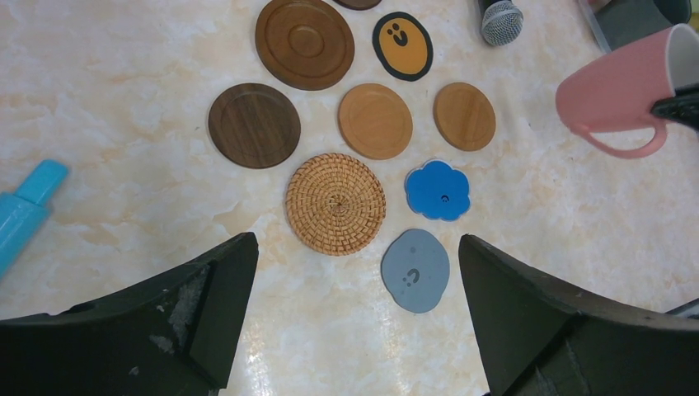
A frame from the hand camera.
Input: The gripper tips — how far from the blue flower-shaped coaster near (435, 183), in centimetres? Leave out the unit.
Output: 29.0
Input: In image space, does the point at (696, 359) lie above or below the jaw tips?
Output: below
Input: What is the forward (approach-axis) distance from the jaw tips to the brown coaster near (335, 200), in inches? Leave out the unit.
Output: 6.2
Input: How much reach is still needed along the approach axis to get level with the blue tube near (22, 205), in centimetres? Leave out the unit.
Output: 8.4
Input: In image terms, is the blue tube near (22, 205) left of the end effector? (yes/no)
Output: yes
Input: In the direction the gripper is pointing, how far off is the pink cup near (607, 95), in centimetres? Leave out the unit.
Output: 20.6
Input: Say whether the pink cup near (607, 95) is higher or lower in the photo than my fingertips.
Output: higher
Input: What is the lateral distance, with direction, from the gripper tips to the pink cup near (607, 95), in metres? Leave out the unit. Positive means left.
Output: -0.236
